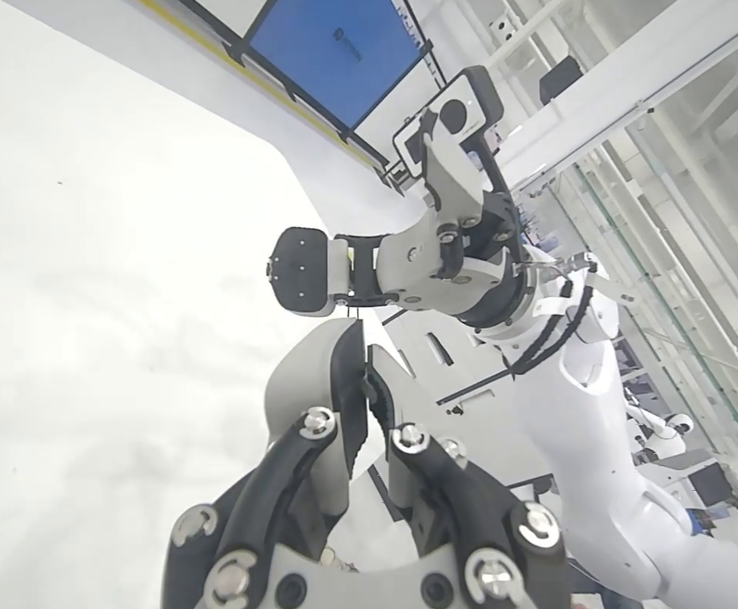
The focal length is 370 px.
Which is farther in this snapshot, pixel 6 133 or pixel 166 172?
pixel 166 172

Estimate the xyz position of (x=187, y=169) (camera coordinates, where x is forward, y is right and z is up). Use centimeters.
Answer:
(43.9, -22.1, 16.4)

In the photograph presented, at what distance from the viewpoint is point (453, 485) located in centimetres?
7.4

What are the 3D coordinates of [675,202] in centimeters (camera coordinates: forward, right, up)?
(348.1, 291.2, 96.5)

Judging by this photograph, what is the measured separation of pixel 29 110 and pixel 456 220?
380mm

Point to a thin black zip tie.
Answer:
(366,377)

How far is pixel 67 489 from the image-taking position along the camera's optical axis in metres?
0.185

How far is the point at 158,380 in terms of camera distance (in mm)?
267

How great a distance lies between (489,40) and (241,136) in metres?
4.186

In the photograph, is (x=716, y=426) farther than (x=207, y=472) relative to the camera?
Yes

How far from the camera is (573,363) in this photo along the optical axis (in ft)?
0.965

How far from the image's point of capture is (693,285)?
11.912 feet

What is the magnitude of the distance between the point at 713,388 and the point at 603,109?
308.4 centimetres

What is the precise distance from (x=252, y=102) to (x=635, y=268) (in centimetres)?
401.9

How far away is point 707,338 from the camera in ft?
12.029

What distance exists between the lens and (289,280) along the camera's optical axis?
0.218 meters

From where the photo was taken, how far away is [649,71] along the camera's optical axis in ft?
7.676
